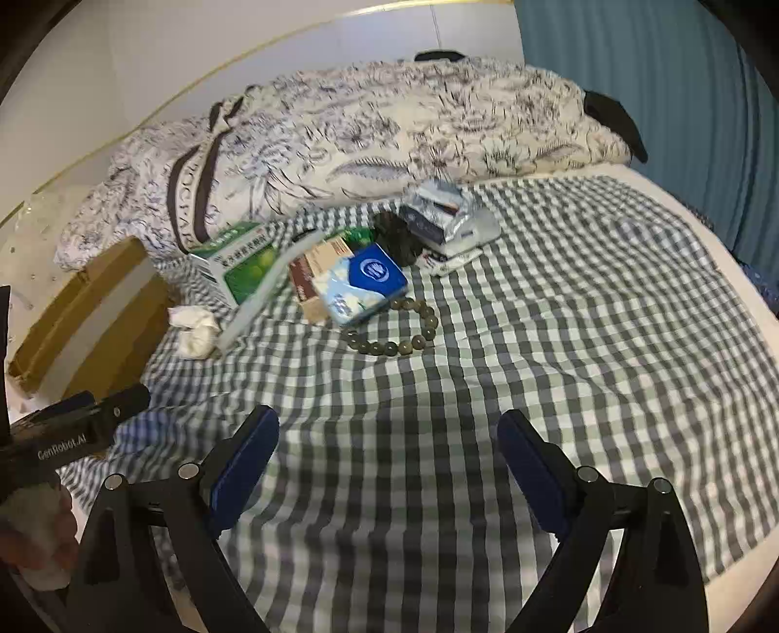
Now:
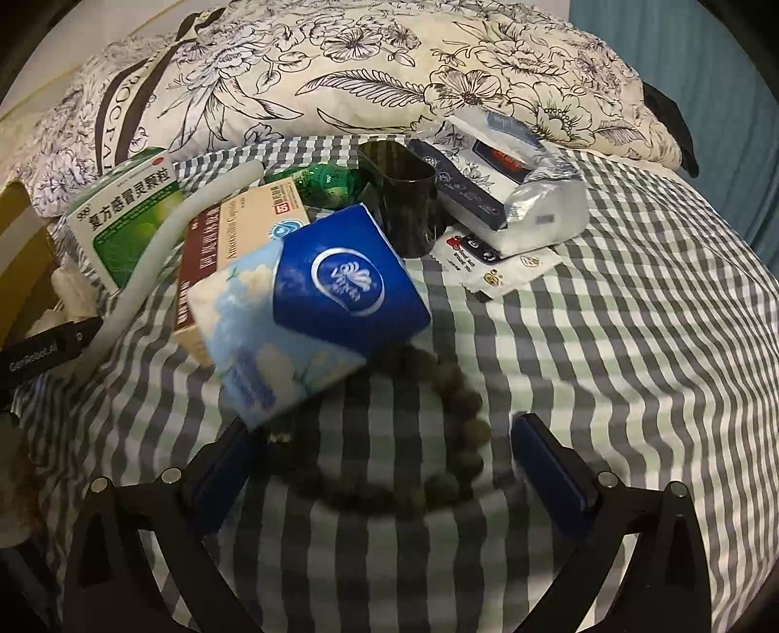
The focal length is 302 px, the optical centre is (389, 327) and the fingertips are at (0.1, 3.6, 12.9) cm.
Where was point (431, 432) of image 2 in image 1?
[414, 326]
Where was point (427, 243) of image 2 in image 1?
[412, 259]
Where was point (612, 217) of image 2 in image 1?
[527, 221]
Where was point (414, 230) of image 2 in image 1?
[403, 253]
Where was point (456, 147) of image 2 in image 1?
[425, 205]
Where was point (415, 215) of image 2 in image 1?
[402, 246]
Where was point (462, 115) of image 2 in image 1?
[425, 185]
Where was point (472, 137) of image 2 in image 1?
[430, 199]
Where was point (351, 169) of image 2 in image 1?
[370, 228]
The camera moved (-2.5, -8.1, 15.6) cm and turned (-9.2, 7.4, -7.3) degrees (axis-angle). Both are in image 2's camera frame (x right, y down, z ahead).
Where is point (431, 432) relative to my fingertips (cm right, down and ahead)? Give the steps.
Same point in image 1: (414, 326)
Lens distortion: small
Without the rotation = (414, 326) rotated by (9.2, -7.4, 7.3) degrees = (378, 278)
Disparity in y = 278 − 432 = -154 px
Pixels from centre = 278 − 327 = -49 px
Depth = (focal length × move down − pixels from centre × move ahead) ÷ disparity = (302 × (-8.1) − (-49) × 15.6) ÷ (-154) = (-2446.2 − (-764.4)) ÷ (-154) = -1681.8 ÷ (-154) = 10.9 cm
Right of the camera ≈ 1.6 cm
Down from the camera ≈ 4.1 cm
From the fingertips = (right, down, depth) − fingertips = (1.6, 4.1, 10.9) − (0.1, 3.6, 12.9) = (1.5, 0.5, -2.0) cm
Would the fingertips close on that exact spot? yes
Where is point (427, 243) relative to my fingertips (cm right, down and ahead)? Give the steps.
Same point in image 1: (412, 259)
Lens distortion: small
Without the rotation = (412, 259) rotated by (9.2, -7.4, 7.3) degrees = (385, 207)
Disparity in x = 385 − 427 = -42 px
Pixels from centre = 385 − 389 = -4 px
Depth = (focal length × move right − pixels from centre × move ahead) ÷ disparity = (302 × (-2.5) − (-4) × 15.6) ÷ (-42) = (-755 − (-62.4)) ÷ (-42) = -692.6 ÷ (-42) = 16.5 cm
Right of the camera ≈ 2.2 cm
Down from the camera ≈ -4.7 cm
From the fingertips = (right, down, depth) − fingertips = (2.2, -4.7, 16.5) − (0.1, 3.6, 12.9) = (2.1, -8.3, 3.6) cm
Would the fingertips close on that exact spot? no
